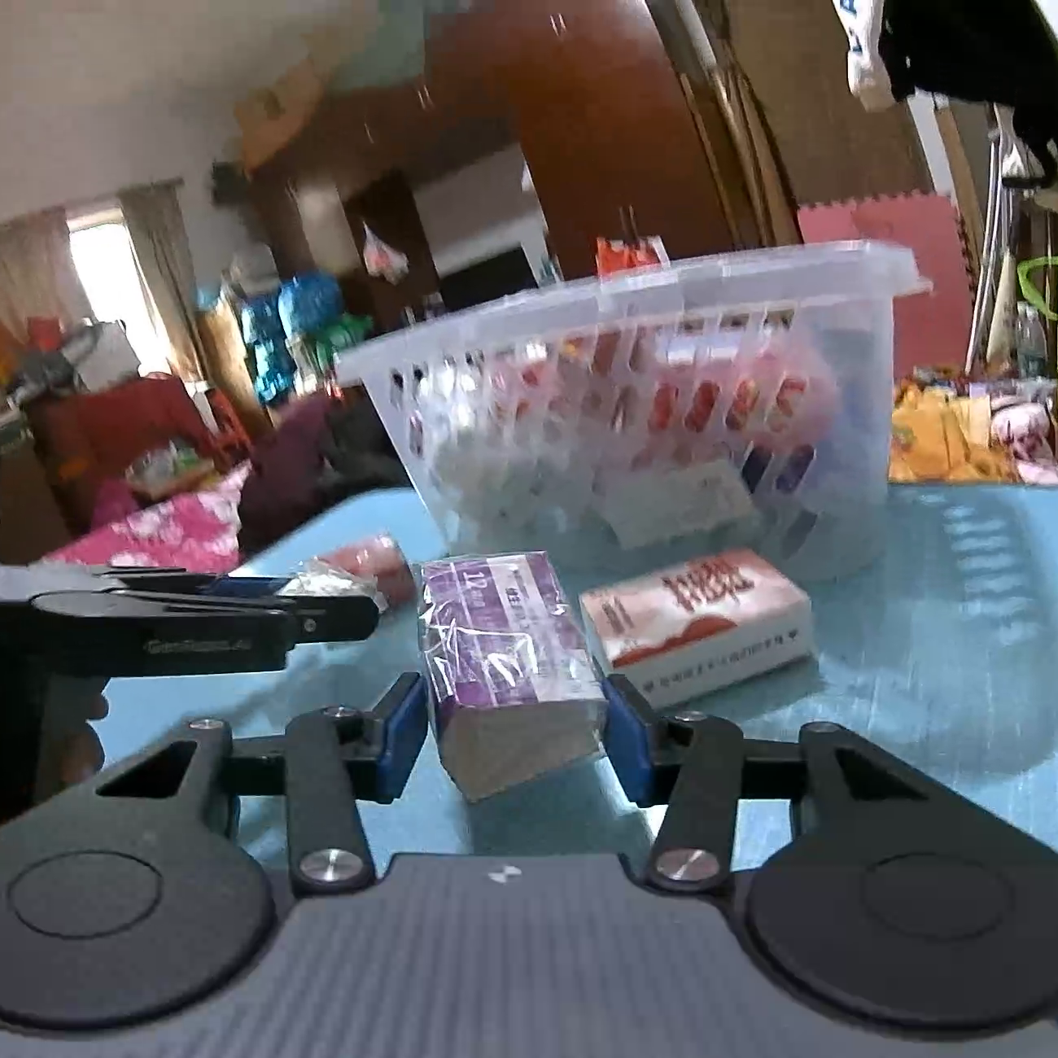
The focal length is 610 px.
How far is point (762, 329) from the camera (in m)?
0.19
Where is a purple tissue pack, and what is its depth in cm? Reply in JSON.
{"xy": [518, 703], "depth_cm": 11.6}
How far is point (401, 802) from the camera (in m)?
0.18
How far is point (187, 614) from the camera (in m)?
0.16
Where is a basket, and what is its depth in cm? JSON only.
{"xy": [559, 417], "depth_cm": 25.3}
